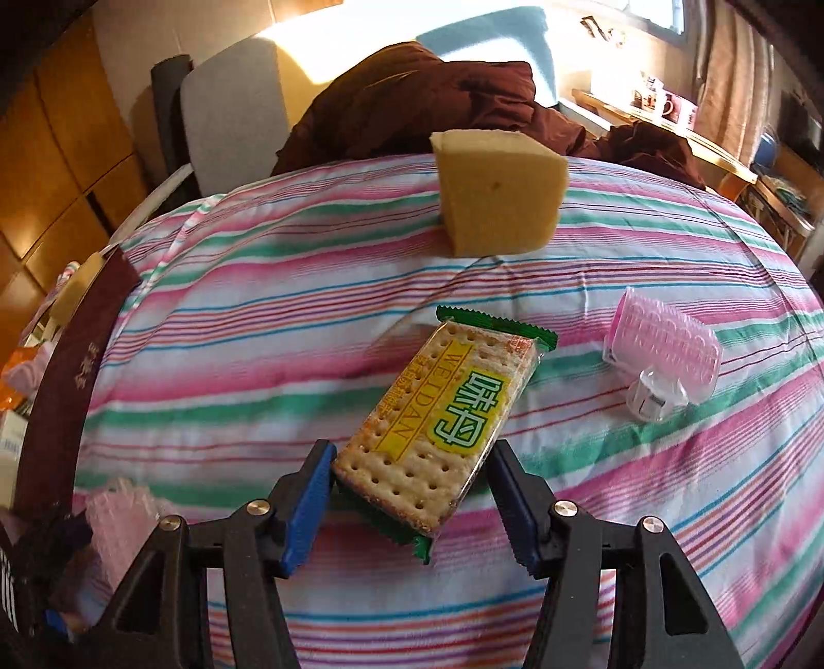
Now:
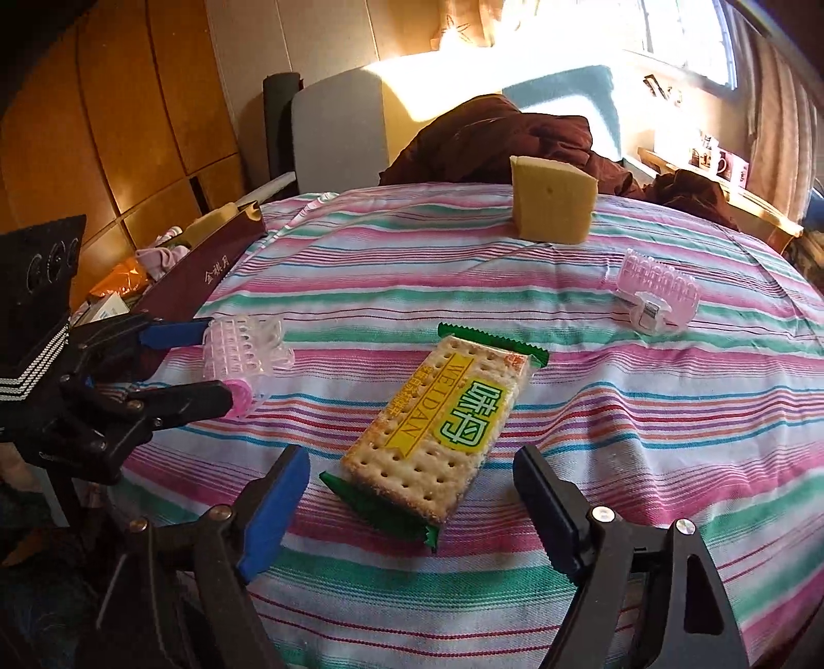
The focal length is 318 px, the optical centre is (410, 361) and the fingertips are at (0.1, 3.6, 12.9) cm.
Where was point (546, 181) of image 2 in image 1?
[489, 173]
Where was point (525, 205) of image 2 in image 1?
[459, 210]
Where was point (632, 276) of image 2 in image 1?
[634, 338]
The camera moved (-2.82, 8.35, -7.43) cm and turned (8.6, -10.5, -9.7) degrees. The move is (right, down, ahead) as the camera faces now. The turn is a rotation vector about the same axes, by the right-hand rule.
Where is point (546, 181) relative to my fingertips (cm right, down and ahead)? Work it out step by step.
In image 1: (489, 173)
Lens distortion: too large to triangulate
Depth: about 22.2 cm
Right of the camera: about 11.7 cm
Down from the camera: about -15.4 cm
From the fingertips = (right, down, depth) - fingertips = (11.7, -15.4, 22.2) - (0.1, 3.6, 12.9) = (11.6, -19.0, 9.3) cm
Between the fingers? no
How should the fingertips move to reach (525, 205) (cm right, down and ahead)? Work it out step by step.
In image 1: (459, 210)
Lens distortion: too large to triangulate
Depth: about 24.1 cm
Right of the camera: about 10.1 cm
Down from the camera: about -13.8 cm
From the fingertips = (right, down, depth) - fingertips = (10.1, -13.8, 24.1) - (0.1, 3.6, 12.9) = (10.0, -17.4, 11.2) cm
Between the fingers? no
